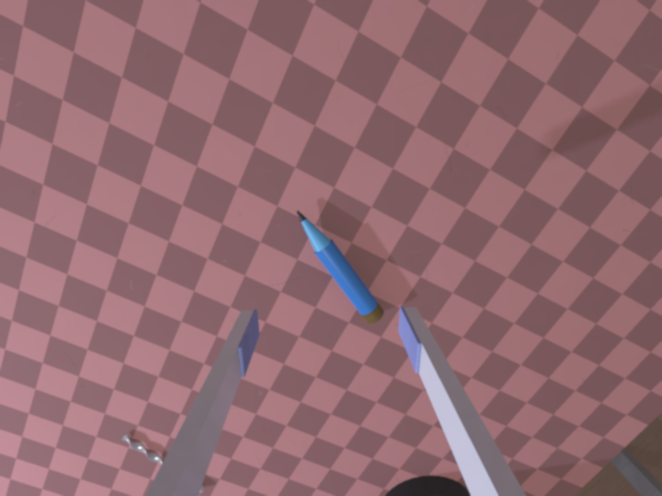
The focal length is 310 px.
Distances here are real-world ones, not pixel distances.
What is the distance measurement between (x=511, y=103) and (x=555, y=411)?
25.2 centimetres

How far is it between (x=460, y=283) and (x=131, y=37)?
258mm

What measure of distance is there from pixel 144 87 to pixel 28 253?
14.4 centimetres

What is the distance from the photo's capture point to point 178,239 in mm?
213

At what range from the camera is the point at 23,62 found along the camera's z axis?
18.0cm

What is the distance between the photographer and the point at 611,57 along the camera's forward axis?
0.181 m

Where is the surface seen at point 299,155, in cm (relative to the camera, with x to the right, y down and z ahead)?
(-2.0, -5.9, 19.7)

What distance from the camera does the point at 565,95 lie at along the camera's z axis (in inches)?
7.37

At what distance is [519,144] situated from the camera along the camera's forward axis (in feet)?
0.642

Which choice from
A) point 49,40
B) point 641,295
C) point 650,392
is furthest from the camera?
point 650,392

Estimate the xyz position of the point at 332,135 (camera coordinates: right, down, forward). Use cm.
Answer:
(0.1, -7.0, 19.3)

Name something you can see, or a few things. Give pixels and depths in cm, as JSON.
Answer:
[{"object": "marker", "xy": [342, 272], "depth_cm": 20.5}]

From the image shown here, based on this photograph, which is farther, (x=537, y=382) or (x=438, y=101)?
(x=537, y=382)

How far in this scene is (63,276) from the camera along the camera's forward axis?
0.220 meters

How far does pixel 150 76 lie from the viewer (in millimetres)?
182

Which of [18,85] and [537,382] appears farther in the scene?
[537,382]

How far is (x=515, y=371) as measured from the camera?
24.9 cm

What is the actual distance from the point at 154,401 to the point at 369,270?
20.8 cm
